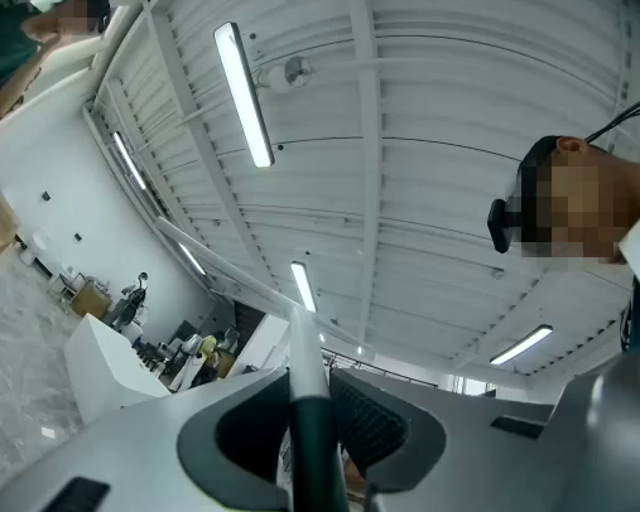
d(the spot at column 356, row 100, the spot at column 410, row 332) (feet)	10.7
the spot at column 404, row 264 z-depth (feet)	6.6
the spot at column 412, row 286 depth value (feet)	7.2
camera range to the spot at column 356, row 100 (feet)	3.8
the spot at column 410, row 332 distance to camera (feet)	9.6
